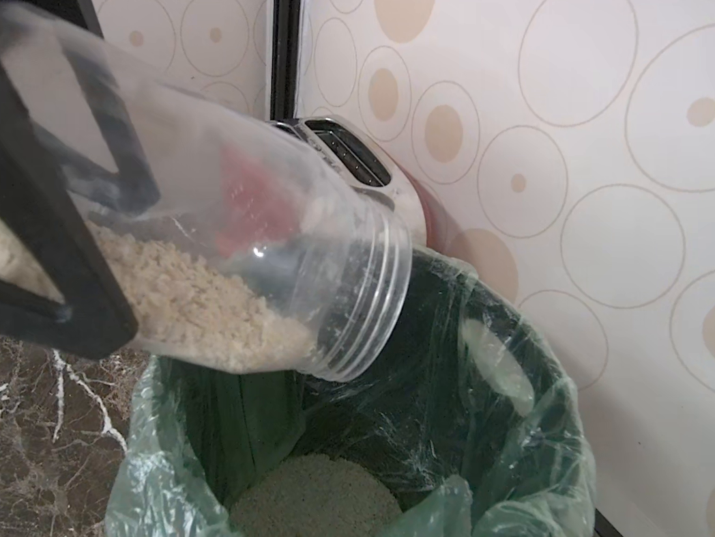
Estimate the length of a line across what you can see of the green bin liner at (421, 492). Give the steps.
Actual size ≈ 18.9 cm
Edge pixels: (112, 492), (593, 492)
Apparent size = 593 - 112 = 481 px
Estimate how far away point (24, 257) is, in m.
0.102
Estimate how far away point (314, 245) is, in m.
0.126
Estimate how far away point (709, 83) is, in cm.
32.2
